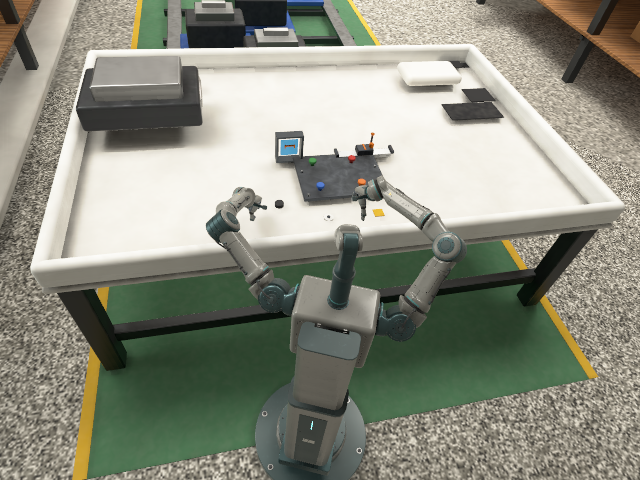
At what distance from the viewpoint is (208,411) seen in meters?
2.19

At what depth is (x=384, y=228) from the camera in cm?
188.2

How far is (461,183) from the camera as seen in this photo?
2.33 metres

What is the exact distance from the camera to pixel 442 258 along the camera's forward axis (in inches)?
53.38

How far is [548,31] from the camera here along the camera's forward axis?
584.9cm

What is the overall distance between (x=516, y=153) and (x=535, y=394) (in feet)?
4.48

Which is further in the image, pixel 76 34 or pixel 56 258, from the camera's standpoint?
pixel 76 34

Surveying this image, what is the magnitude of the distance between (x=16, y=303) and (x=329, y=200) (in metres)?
1.90

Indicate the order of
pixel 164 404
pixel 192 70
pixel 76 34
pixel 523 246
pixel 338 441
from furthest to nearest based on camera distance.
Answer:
pixel 76 34 → pixel 523 246 → pixel 192 70 → pixel 164 404 → pixel 338 441

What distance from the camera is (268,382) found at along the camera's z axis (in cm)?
231.8

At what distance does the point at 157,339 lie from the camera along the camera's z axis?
242.7 centimetres

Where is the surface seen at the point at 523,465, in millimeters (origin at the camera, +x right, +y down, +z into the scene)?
(1002, 1110, 2154)

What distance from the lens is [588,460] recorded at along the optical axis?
2196 mm

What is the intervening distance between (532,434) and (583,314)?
95.3 cm

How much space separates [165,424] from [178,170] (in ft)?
4.12

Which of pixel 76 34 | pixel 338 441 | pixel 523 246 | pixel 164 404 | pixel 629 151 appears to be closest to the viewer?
pixel 338 441

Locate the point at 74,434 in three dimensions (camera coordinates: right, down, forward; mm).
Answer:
(-1165, 923, 2076)

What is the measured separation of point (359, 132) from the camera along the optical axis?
2566 mm

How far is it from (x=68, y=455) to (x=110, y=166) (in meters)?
1.38

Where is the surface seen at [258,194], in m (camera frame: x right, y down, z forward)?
(-0.301, -0.223, 2.144)

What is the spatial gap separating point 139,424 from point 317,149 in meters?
1.67

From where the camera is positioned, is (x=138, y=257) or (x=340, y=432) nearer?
(x=138, y=257)

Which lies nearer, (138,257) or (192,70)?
(138,257)
